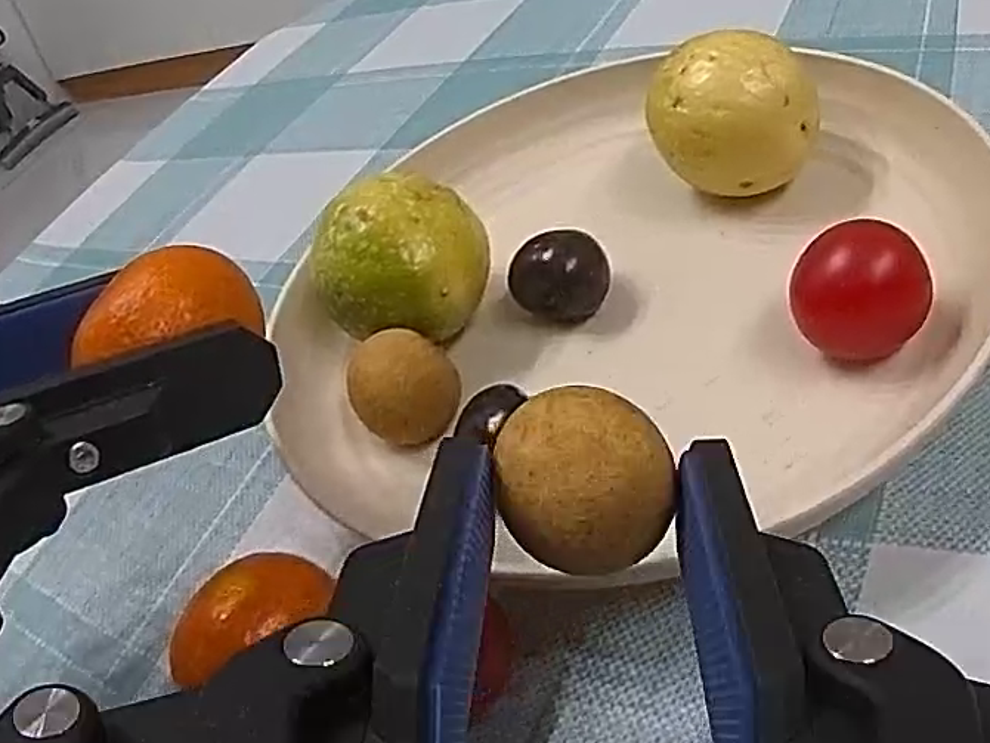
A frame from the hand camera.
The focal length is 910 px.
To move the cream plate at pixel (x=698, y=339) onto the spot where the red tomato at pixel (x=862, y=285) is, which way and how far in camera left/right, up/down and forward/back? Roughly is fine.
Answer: right by 30 mm, then up by 15 mm, then back by 38 mm
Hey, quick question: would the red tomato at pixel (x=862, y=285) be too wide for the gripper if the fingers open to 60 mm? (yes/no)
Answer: no
